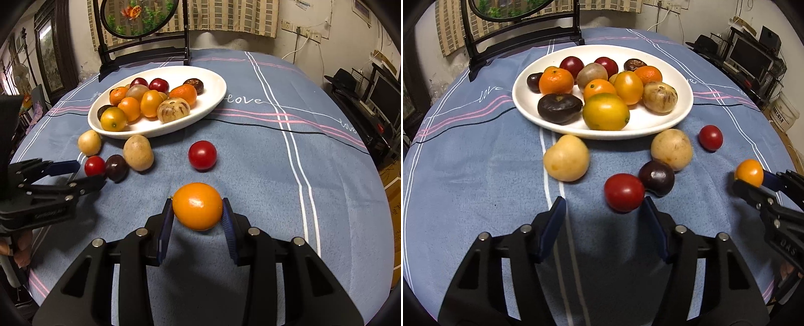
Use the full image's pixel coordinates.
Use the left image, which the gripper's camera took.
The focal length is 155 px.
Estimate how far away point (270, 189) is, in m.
0.149
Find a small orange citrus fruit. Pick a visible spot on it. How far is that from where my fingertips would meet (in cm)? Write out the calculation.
Where the fingertips would meet: pixel (199, 206), depth: about 12.9 cm
Small orange citrus fruit: pixel (197, 206), depth: about 9.9 cm
Ahead = object depth - fingertip depth = 9.9 - 12.9 = -3.0 cm
Right of the fingertips: about -0.2 cm
Down from the fingertips: about -0.9 cm
Distance = sqrt(ahead^2 + right^2 + down^2) = sqrt((-3.0)^2 + (-0.2)^2 + (-0.9)^2) = 3.1 cm
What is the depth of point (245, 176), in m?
0.160
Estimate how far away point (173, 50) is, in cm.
43.3
